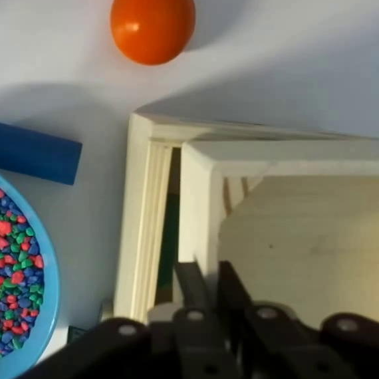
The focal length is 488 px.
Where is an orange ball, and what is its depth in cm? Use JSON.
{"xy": [153, 27], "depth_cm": 28.1}
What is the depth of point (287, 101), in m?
0.343
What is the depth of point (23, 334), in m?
0.331
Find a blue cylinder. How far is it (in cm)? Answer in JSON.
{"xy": [33, 152], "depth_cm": 31.2}
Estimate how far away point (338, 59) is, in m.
0.336
